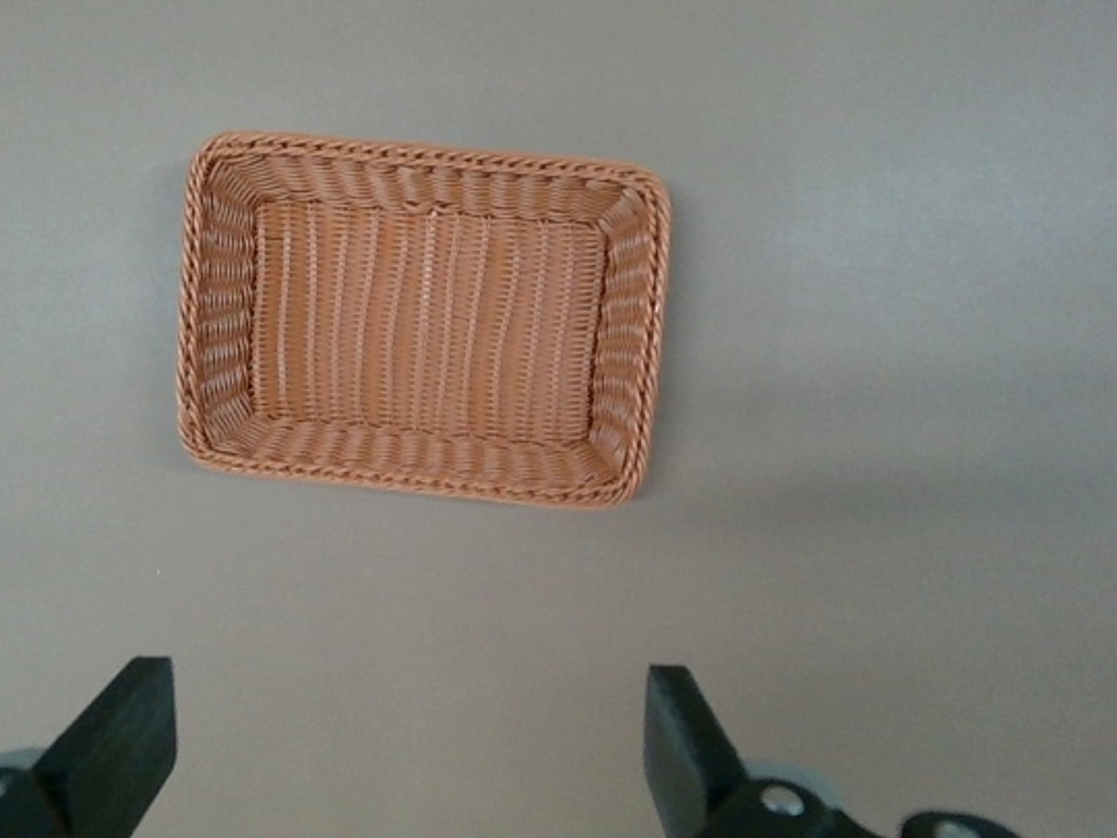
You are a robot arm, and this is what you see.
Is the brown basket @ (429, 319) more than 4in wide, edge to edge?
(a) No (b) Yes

b

